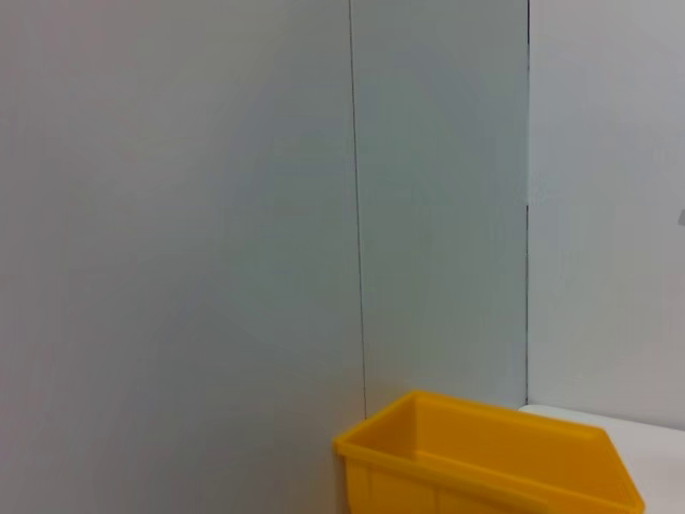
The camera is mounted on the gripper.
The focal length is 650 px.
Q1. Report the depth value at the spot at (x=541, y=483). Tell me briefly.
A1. Depth: 580 millimeters.

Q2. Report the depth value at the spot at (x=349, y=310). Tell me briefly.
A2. Depth: 552 millimeters.

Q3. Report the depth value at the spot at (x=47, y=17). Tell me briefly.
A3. Depth: 321 millimeters.

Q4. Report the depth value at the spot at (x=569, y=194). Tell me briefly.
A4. Depth: 848 millimeters.

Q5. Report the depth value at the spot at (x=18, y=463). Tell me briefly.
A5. Depth: 326 millimeters.

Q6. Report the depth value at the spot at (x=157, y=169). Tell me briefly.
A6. Depth: 381 millimeters.

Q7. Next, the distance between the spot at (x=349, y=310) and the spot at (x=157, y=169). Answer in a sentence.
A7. It comes to 227 millimeters.

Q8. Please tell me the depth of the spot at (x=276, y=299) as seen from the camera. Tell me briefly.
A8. Depth: 474 millimeters.

